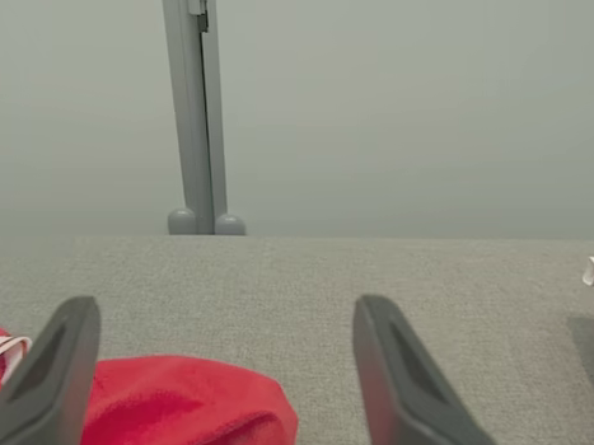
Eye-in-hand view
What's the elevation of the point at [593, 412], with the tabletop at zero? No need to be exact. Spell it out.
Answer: zero millimetres
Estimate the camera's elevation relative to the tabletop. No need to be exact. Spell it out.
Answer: two hundred thirty-seven millimetres
